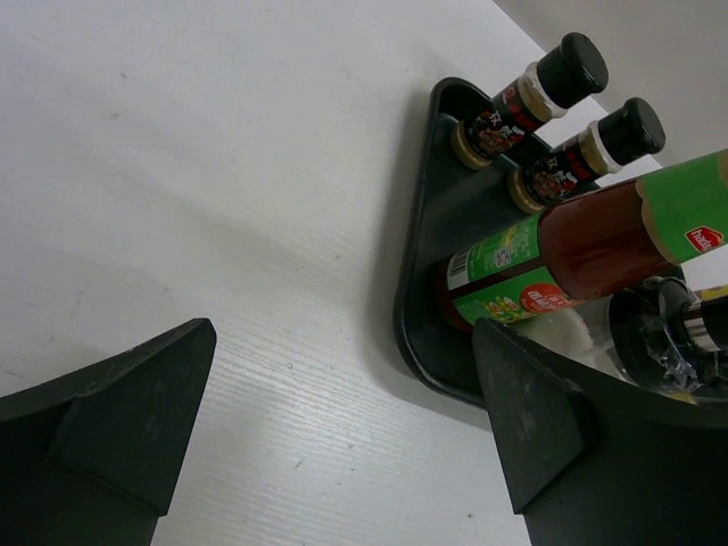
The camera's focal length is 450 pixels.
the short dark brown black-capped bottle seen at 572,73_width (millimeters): 35
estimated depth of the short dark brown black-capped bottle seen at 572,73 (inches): 10
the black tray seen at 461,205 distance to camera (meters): 0.32
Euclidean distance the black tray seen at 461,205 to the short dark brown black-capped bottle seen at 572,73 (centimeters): 11
